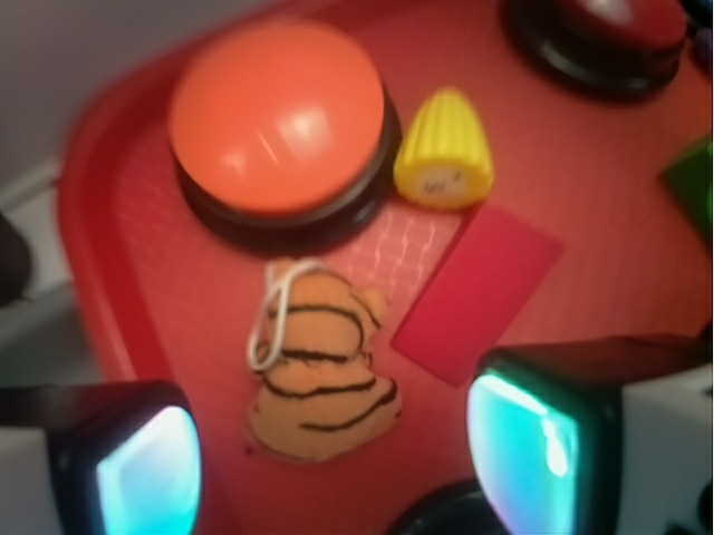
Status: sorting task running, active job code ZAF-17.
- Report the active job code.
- The active job code is ZAF-17.
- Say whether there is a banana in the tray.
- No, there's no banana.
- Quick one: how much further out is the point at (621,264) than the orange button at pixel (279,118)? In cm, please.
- 2.4 centimetres.
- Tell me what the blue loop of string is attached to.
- The string is white; it's on the striped orange toy.
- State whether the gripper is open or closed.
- The gripper is open.
